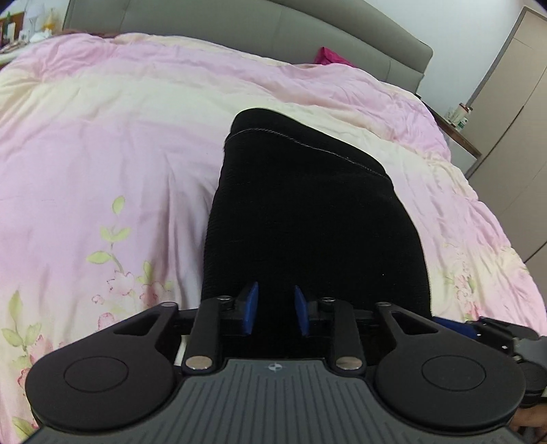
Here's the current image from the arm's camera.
[request] I'm checking: the grey padded headboard at (239, 38) further than 200 centimeters from the camera?
[reply] Nope.
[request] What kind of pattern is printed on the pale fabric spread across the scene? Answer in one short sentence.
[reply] It has a pattern of flowers and leaves.
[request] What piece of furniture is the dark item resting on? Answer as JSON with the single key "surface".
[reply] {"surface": "bed"}
[request] Which is at a greater distance from the camera, the surface at (87, 272) or the surface at (162, 166)? Answer in a sentence.
[reply] Seen from the camera, of the surface at (87, 272) and the surface at (162, 166) the further one is the surface at (162, 166).
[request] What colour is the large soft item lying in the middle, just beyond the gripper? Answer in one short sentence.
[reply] It is black.
[request] Let me know the depth of the spot at (332, 56). In centimetres, please. Answer in a sentence.
[reply] The spot at (332, 56) sits 85.6 centimeters from the camera.
[request] If I'm looking through this camera, how far away is the pink flowered quilt at (103, 154)? In centimetres, please. Answer in a sentence.
[reply] The distance between the lens and the pink flowered quilt at (103, 154) is 25.3 centimeters.
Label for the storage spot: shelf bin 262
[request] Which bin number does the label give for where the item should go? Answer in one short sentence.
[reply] The label gives bin 262.
